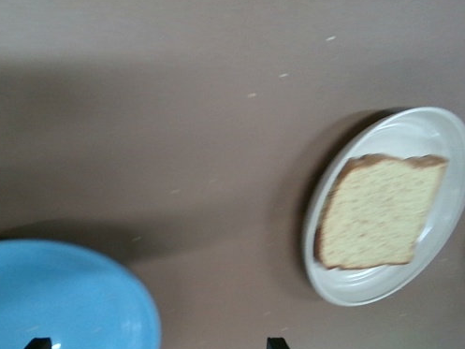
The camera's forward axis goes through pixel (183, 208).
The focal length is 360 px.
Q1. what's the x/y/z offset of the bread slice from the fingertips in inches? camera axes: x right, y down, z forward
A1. (7.5, -2.8, 6.4)

